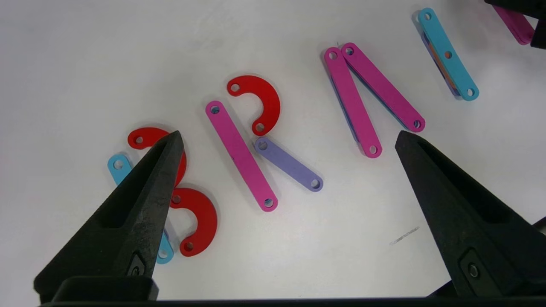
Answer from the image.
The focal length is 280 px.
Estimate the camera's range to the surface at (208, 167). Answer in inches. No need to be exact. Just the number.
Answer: 12
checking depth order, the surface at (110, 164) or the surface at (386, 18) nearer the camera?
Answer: surface at (110, 164)
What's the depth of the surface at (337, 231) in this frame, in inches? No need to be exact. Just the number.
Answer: 12
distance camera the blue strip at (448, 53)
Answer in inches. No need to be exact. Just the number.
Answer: 12
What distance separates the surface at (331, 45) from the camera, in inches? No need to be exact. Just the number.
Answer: 12
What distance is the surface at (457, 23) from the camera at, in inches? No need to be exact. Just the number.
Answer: 13
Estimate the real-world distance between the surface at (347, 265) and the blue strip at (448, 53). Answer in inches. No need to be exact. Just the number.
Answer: 11
